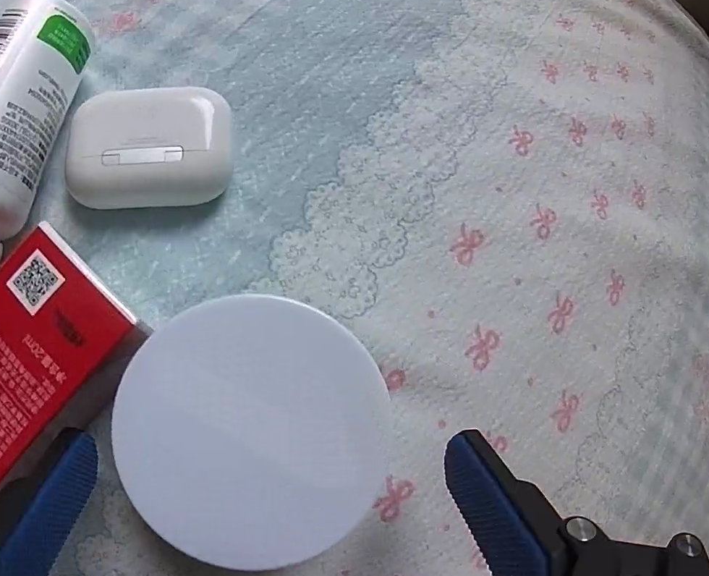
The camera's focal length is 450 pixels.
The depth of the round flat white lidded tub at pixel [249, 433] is 96mm.
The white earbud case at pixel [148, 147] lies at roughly 125mm from the camera.
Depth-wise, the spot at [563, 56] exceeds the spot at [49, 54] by 101mm.
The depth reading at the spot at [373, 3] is 179mm.
